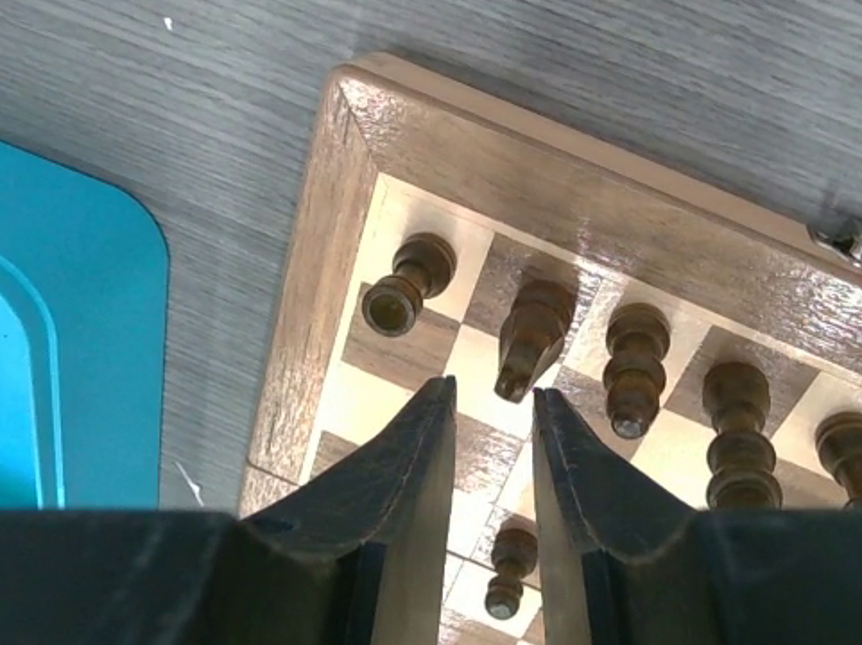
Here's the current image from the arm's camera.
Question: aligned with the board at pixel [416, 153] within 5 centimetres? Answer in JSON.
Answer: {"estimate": true}

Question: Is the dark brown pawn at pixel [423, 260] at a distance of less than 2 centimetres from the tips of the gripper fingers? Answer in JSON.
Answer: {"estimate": false}

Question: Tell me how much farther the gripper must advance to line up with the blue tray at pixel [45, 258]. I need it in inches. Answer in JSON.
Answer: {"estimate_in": 2}

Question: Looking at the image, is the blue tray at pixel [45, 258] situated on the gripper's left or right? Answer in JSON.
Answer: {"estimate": "left"}

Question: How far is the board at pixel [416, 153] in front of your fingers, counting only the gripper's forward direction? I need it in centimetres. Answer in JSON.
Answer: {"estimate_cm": 6}

